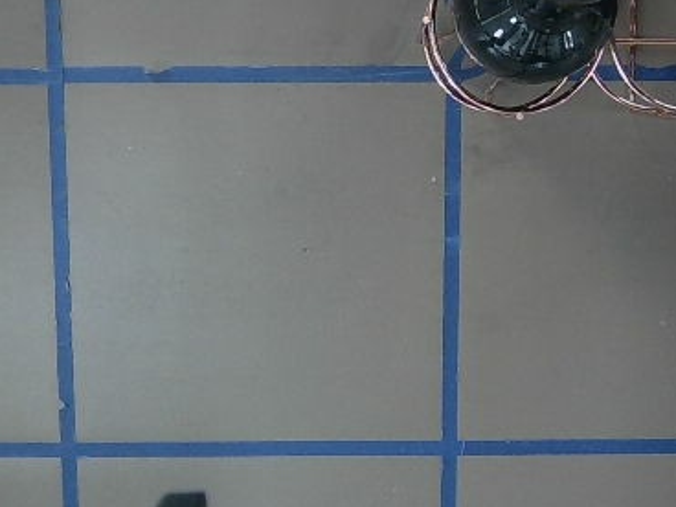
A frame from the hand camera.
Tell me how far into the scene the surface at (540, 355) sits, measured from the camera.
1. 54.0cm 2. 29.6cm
1
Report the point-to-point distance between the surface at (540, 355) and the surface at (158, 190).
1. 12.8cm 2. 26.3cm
2
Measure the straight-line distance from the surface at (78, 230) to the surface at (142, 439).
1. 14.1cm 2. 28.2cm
1
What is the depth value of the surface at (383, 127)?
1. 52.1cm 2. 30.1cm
1
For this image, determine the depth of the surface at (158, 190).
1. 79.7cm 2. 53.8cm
2
